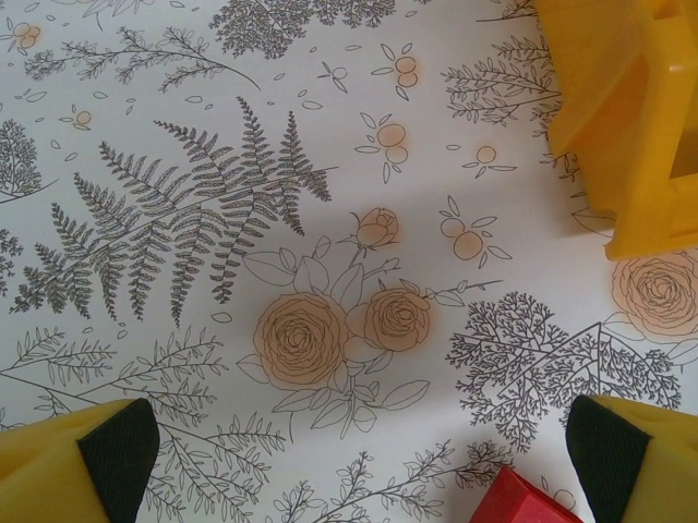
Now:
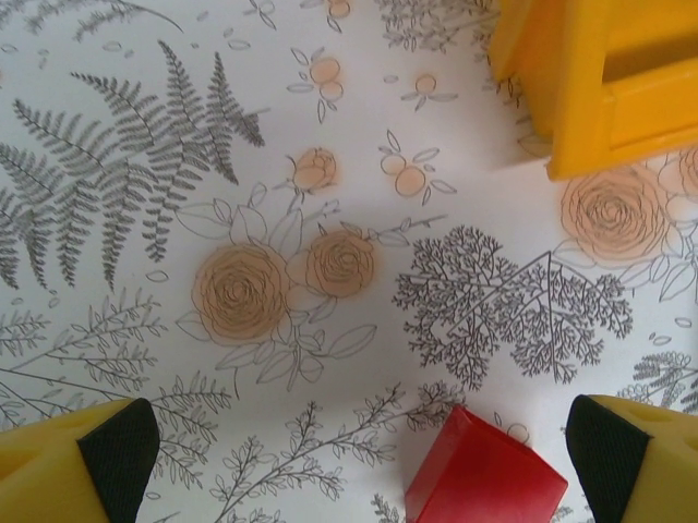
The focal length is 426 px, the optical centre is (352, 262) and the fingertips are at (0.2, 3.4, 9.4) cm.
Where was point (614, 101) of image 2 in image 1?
[678, 193]
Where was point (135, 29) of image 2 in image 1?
[216, 85]
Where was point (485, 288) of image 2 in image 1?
[536, 353]
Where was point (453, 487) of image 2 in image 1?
out of view
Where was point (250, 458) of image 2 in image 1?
[300, 502]
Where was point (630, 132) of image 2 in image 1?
[692, 222]
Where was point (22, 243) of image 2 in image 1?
[96, 275]
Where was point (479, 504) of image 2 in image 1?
out of view
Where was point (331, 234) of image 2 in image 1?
[390, 290]
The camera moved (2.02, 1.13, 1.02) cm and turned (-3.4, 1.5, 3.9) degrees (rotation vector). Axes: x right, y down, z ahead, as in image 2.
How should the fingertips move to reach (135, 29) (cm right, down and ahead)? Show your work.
Match in image 1: (216, 85)
Lens distortion: small
With the camera's turn undone = (216, 85) rotated by (3.4, -1.5, -3.9) degrees = (187, 63)
Parallax in x = 187 - 135 = 52 px
Pixels from centre = 187 - 352 = -165 px
Depth = (focal length * move right - pixels from centre * move ahead) / parallax = (426 * 2.02 - (-165) * 1.02) / 52 = (860.52 - (-168.3)) / 52 = 1028.82 / 52 = 19.8 cm
Right of the camera = (x - centre x) * depth / focal length = (135 - 352) * 19.8 / 426 = -10.1 cm
Down from the camera = (y - centre y) * depth / focal length = (29 - 262) * 19.8 / 426 = -10.8 cm
Offset = (right, down, depth) - fingertips = (-10.1, -10.8, 19.8) - (0.2, 3.4, 9.4) = (-10.3, -14.2, 10.4) cm
Between the fingers? no
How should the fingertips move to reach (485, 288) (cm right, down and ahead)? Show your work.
Match in image 1: (536, 353)
Lens distortion: small
With the camera's turn undone = (536, 353) rotated by (3.4, -1.5, -3.9) degrees = (526, 314)
Parallax in x = 526 - 485 = 41 px
Pixels from centre = 526 - 352 = 174 px
Depth = (focal length * move right - pixels from centre * move ahead) / parallax = (426 * 2.02 - 174 * 1.02) / 41 = (860.52 - 177.48) / 41 = 683.04 / 41 = 16.7 cm
Right of the camera = (x - centre x) * depth / focal length = (485 - 352) * 16.7 / 426 = 5.2 cm
Down from the camera = (y - centre y) * depth / focal length = (288 - 262) * 16.7 / 426 = 1.0 cm
Offset = (right, down, depth) - fingertips = (5.2, 1.0, 16.7) - (0.2, 3.4, 9.4) = (5.0, -2.4, 7.3) cm
Between the fingers? no
